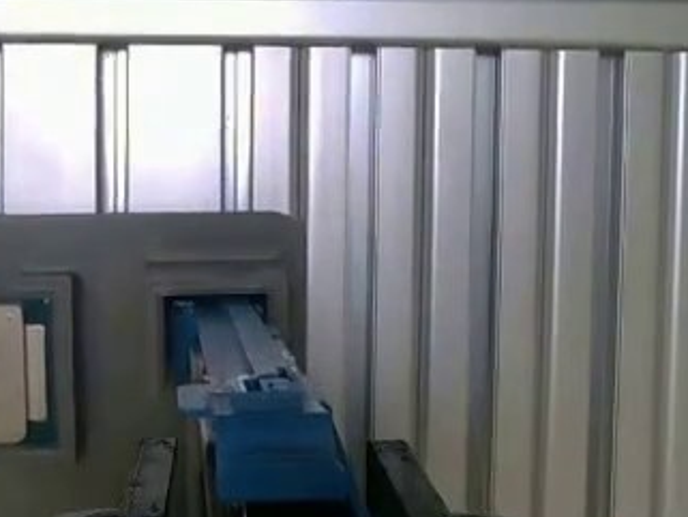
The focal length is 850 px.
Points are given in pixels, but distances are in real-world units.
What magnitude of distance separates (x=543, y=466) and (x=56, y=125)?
19.1 centimetres

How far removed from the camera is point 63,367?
0.792ft

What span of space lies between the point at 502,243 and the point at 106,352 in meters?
0.13

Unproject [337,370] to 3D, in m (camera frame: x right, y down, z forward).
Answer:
(-0.003, 0.035, 0.275)

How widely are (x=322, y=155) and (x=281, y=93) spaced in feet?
0.08

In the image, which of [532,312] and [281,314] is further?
[532,312]

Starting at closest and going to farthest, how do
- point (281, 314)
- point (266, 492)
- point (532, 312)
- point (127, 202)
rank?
point (266, 492) → point (281, 314) → point (127, 202) → point (532, 312)

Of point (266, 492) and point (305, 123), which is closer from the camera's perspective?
point (266, 492)

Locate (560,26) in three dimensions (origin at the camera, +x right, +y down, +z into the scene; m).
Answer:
(0.068, -0.074, 0.277)

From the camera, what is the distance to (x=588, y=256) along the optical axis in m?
0.29

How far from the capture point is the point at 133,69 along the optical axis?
0.26m

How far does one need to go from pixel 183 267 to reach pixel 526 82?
0.409 ft

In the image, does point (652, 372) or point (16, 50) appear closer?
point (16, 50)

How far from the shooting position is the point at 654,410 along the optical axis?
0.29 meters

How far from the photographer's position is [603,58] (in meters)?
0.28

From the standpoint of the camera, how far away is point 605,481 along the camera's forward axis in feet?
0.96

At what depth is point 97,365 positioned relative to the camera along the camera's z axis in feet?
0.83

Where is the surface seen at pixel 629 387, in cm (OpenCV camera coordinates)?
(9.1, 4.1, 29.3)

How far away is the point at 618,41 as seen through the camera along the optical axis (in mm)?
280

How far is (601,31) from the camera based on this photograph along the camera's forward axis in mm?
279

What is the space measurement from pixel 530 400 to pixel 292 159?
0.359 ft

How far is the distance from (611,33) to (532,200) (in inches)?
2.31

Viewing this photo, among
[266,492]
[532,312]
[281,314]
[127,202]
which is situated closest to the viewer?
[266,492]
